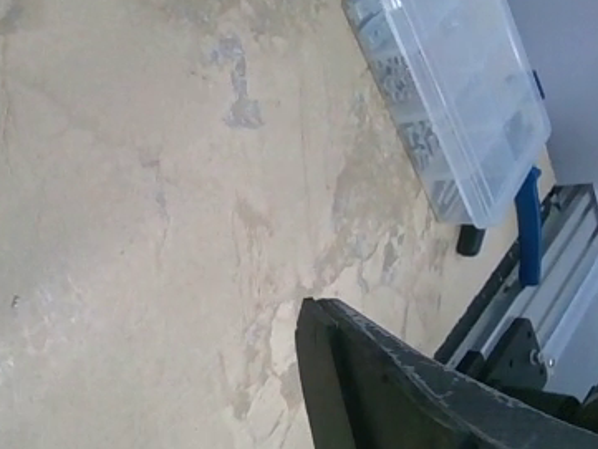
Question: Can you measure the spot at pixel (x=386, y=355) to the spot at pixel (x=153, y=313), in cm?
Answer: It's about 27.4 cm.

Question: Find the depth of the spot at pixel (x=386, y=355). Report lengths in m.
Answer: Somewhere near 0.110 m.

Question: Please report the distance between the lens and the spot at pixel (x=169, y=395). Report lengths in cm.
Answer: That's 37.6 cm.

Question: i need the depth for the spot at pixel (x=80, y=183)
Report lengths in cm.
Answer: About 33.3 cm from the camera.

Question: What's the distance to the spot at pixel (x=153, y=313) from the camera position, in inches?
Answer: I'd estimate 14.5 in.

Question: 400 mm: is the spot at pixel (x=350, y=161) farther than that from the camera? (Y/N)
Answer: Y

